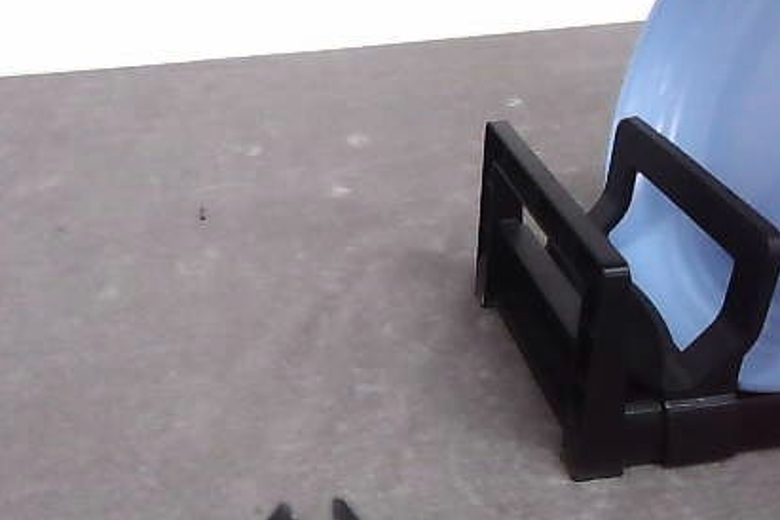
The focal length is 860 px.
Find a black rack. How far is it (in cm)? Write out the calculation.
Location: (634, 399)
Edges: (657, 133), (703, 460)
Span in the image = √((703 − 657)² + (460 − 133)²) = 330 px
True span ≈ 11.7 cm
Distance from the camera = focal length × true span ÷ span in the image = 860 × 11.7 ÷ 330 = 30.5 cm
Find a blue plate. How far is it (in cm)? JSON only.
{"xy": [761, 67], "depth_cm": 33.4}
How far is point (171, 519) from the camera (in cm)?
27.8
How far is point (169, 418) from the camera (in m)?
0.321
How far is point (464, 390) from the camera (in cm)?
32.4
